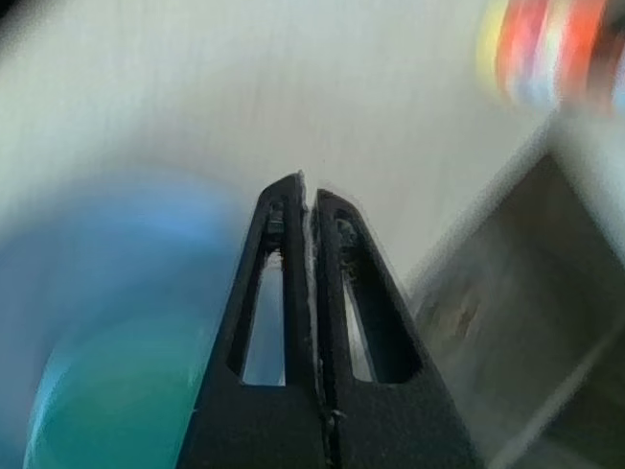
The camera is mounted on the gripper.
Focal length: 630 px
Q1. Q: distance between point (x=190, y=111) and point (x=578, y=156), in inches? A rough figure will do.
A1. 12 in

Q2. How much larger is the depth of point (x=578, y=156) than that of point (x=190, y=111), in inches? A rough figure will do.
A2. 6 in

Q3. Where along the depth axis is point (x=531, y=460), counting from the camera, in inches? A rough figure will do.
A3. 34 in

